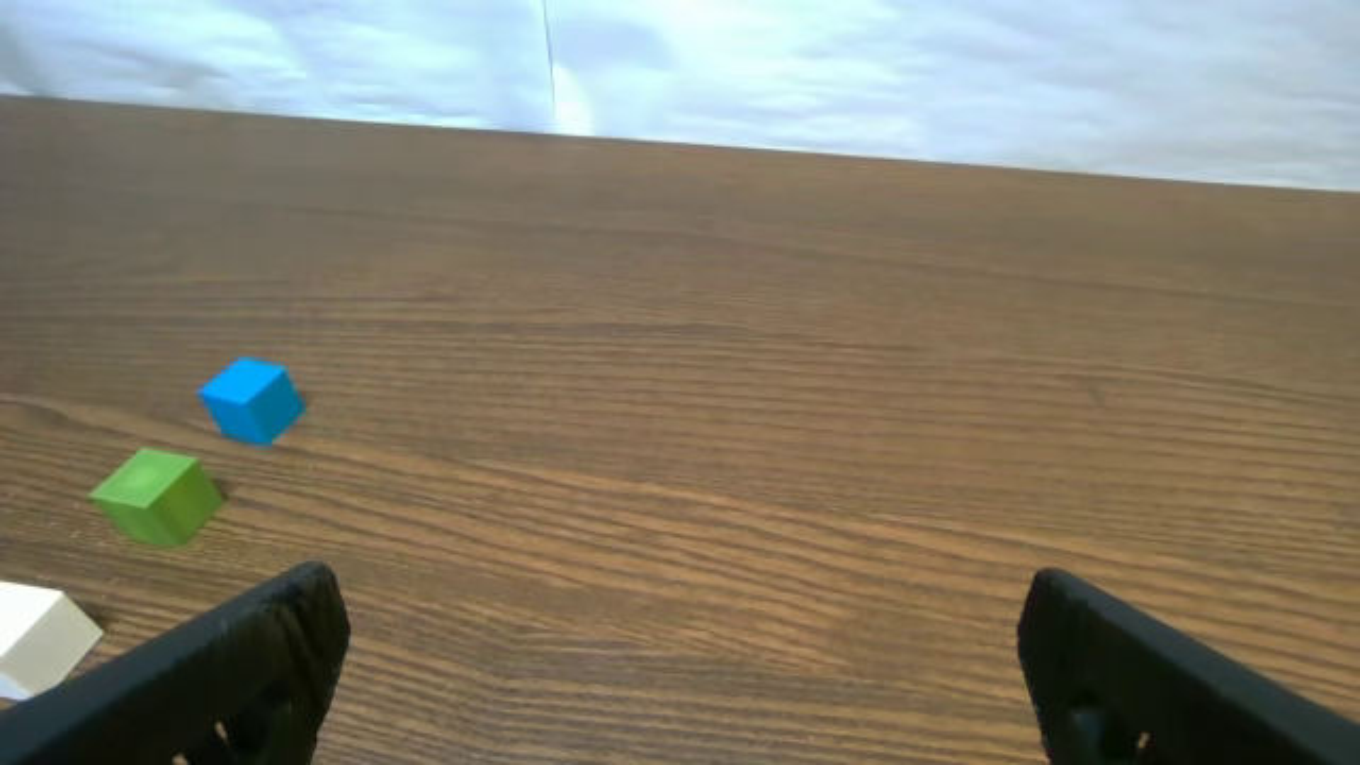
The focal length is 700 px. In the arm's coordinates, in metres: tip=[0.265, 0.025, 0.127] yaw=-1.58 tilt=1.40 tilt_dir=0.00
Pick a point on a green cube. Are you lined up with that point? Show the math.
Green cube: at (158, 498)
Going straight down, the gripper lands: below the picture
Offset right in the picture ≈ -0.199 m
Offset up in the picture ≈ 0.115 m
Picture right, in the arm's axes = (cos(yaw), sin(yaw)) = (cos(-1.58), sin(-1.58)) = (-0.009, -1.000)
Picture up, in the arm's axes = (-sin(yaw), cos(yaw)) = (1.000, -0.009)
Move = offset right × picture right + offset up × picture up = -0.199 × (-0.009, -1.000) + 0.115 × (1.000, -0.009) = (0.117, 0.198) m
Target = tip + move = (0.265, 0.025) + (0.117, 0.198) = (0.382, 0.223) m
Length of the move = √(0.117² + 0.198²) = 0.230 m
Lined up (within 0.02 m)? 0.230 ≥ 0.02, so no
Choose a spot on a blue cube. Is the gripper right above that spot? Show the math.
Blue cube: at (251, 400)
Going straight down, the gripper lands: below the picture
Offset right in the picture ≈ -0.191 m
Offset up in the picture ≈ 0.172 m
Picture right, in the arm's axes = (cos(yaw), sin(yaw)) = (cos(-1.58), sin(-1.58)) = (-0.009, -1.000)
Picture up, in the arm's axes = (-sin(yaw), cos(yaw)) = (1.000, -0.009)
Move = offset right × picture right + offset up × picture up = -0.191 × (-0.009, -1.000) + 0.172 × (1.000, -0.009) = (0.174, 0.189) m
Target = tip + move = (0.265, 0.025) + (0.174, 0.189) = (0.439, 0.214) m
Length of the move = √(0.174² + 0.189²) = 0.257 m
Lined up (within 0.02 m)? 0.257 ≥ 0.02, so no
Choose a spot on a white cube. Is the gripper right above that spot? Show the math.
White cube: at (49, 634)
Going straight down, the gripper lands: below the picture
Offset right in the picture ≈ -0.206 m
Offset up in the picture ≈ 0.063 m
Picture right, in the arm's axes = (cos(yaw), sin(yaw)) = (cos(-1.58), sin(-1.58)) = (-0.009, -1.000)
Picture up, in the arm's axes = (-sin(yaw), cos(yaw)) = (1.000, -0.009)
Move = offset right × picture right + offset up × picture up = -0.206 × (-0.009, -1.000) + 0.063 × (1.000, -0.009) = (0.065, 0.205) m
Target = tip + move = (0.265, 0.025) + (0.065, 0.205) = (0.330, 0.230) m
Length of the move = √(0.065² + 0.205²) = 0.215 m
Lined up (within 0.02 m)? 0.215 ≥ 0.02, so no
